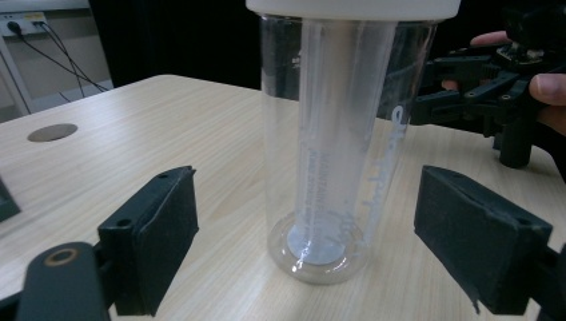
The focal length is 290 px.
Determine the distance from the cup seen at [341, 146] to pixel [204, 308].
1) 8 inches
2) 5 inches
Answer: 2)
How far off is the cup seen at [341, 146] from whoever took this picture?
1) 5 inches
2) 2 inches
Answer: 1)
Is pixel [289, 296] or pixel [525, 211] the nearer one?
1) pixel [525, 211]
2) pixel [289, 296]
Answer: 1)
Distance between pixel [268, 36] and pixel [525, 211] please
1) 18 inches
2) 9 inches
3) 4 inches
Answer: 3)
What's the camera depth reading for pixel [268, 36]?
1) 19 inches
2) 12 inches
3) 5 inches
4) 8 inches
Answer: 3)
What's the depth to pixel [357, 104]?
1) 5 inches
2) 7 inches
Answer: 1)
